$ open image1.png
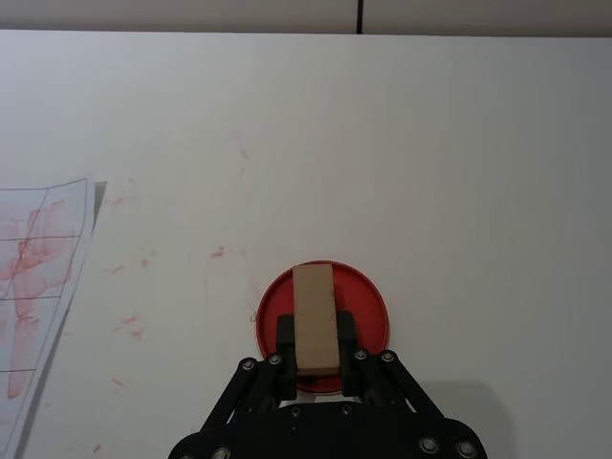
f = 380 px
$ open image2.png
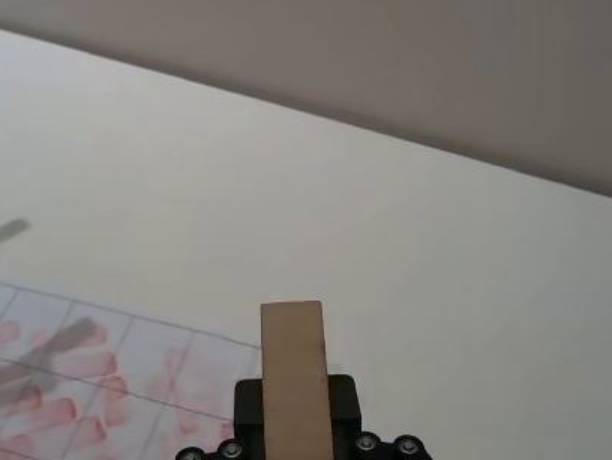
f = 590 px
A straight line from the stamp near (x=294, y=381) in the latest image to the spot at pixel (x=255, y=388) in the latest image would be 12mm long.
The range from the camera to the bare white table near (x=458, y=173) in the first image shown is 241mm.
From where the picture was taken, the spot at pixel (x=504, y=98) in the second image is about 368mm away.
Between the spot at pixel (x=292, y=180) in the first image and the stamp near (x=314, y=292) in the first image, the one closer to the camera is the stamp near (x=314, y=292) in the first image.
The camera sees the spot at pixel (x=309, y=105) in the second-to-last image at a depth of 275mm.
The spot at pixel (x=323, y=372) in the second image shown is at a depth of 160mm.
